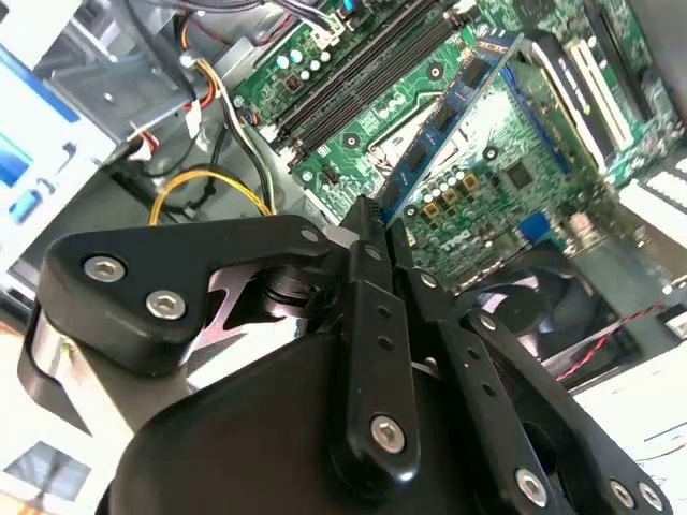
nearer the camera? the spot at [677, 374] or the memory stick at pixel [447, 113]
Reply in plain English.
The spot at [677, 374] and the memory stick at pixel [447, 113] differ in depth, and the closer of them is the memory stick at pixel [447, 113].
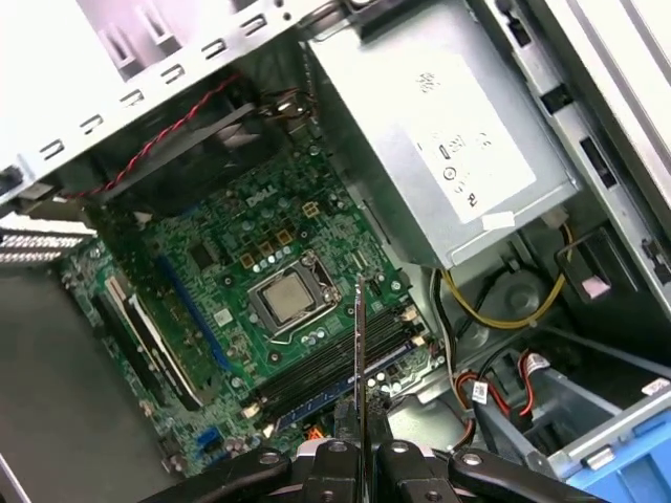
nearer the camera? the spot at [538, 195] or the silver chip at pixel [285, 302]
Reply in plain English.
The spot at [538, 195] and the silver chip at pixel [285, 302] differ in depth, and the closer of them is the spot at [538, 195].
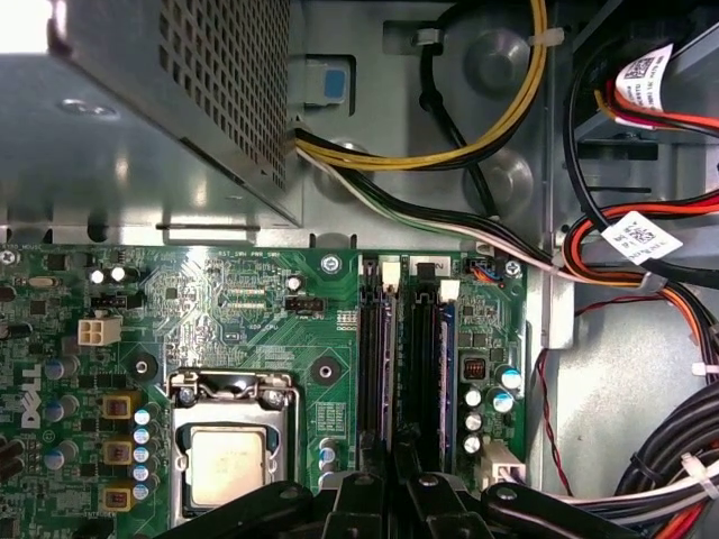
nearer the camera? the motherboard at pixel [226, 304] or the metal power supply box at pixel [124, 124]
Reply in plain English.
The motherboard at pixel [226, 304] and the metal power supply box at pixel [124, 124] differ in depth, and the closer of them is the metal power supply box.
